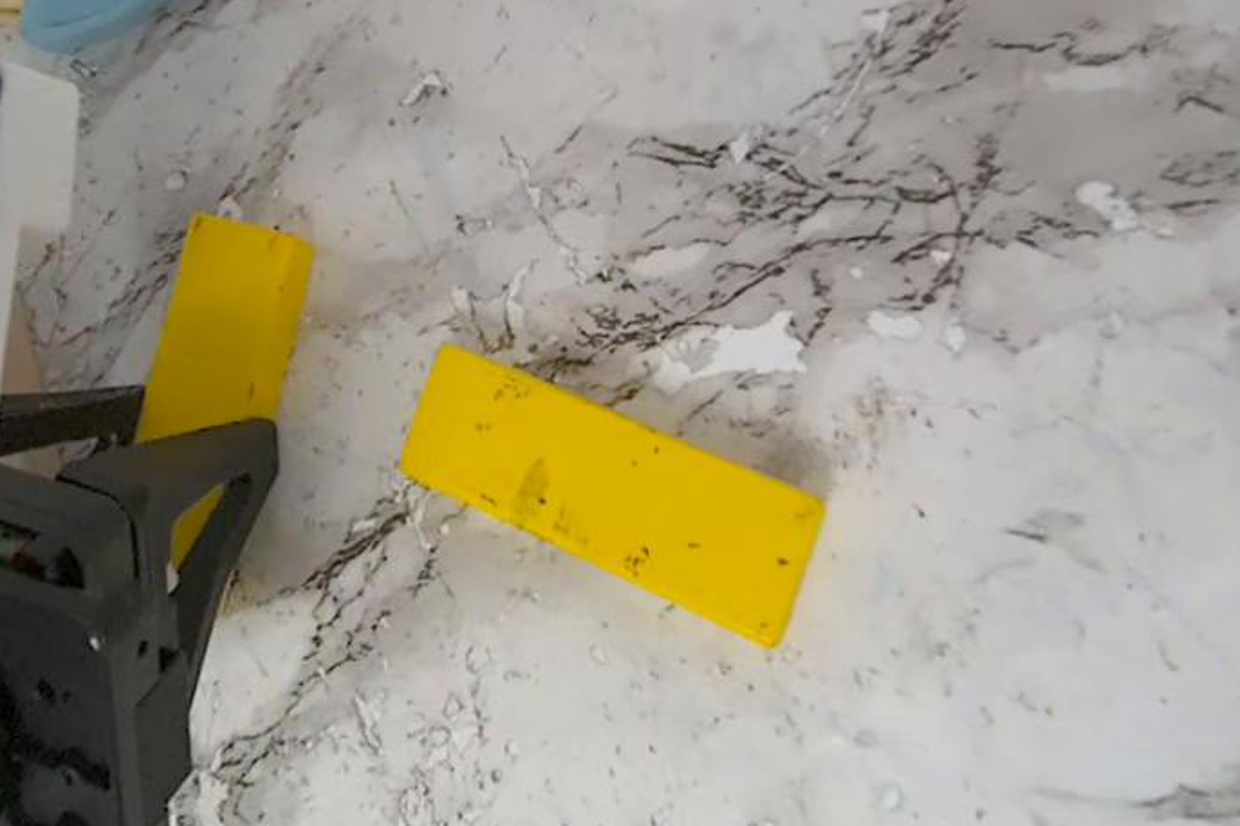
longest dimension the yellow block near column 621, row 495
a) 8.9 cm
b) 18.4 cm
a)

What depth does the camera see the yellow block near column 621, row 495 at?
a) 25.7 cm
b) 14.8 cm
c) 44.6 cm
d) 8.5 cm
a)

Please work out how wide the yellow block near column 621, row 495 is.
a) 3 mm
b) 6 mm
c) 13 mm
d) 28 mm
d)

